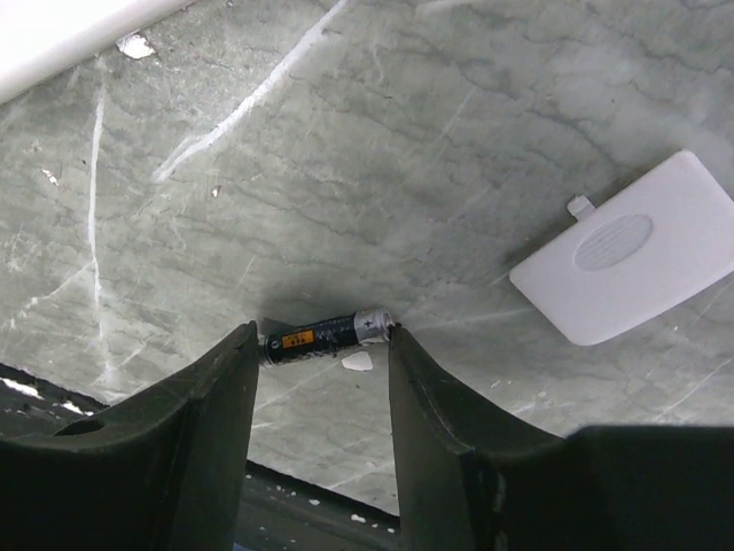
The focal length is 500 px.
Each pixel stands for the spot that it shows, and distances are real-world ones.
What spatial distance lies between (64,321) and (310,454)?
100mm

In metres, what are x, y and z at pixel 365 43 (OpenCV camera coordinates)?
(-0.001, -0.049, 0.105)

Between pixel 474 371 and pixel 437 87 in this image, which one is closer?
pixel 437 87

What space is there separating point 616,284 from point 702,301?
0.091 feet

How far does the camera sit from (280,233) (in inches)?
5.27

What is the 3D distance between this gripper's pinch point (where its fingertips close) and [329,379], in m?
0.024

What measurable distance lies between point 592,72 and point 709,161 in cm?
3.5

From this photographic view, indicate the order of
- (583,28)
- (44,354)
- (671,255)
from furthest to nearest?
(44,354), (671,255), (583,28)

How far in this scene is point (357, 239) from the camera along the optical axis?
0.437ft

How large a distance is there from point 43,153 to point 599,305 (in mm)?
151

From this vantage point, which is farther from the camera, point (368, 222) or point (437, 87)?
point (368, 222)

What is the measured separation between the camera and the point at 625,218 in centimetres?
12.0

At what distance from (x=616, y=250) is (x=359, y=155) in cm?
6.7

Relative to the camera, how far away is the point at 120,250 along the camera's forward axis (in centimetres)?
14.2

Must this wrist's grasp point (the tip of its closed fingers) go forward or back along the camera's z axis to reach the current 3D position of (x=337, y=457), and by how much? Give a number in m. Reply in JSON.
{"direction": "forward", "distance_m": 0.041}

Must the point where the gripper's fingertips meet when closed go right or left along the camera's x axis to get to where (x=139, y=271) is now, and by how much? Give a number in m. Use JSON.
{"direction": "left", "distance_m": 0.055}

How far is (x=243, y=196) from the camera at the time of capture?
0.128 metres

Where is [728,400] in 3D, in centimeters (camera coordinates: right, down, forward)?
(11.0, 3.8, 15.6)

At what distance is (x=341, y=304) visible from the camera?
14.7 cm

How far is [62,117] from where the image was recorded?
119 mm

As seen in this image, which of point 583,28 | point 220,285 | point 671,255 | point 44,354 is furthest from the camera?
point 44,354

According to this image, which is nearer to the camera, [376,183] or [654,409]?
[376,183]

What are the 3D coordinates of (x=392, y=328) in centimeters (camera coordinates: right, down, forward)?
(0.7, 1.5, 14.3)

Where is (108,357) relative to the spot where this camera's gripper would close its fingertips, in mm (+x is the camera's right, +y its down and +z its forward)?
(-77, 11, 20)

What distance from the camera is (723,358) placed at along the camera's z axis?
0.147 m

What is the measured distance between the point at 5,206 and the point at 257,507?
112 mm

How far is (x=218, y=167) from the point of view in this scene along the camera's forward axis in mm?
124
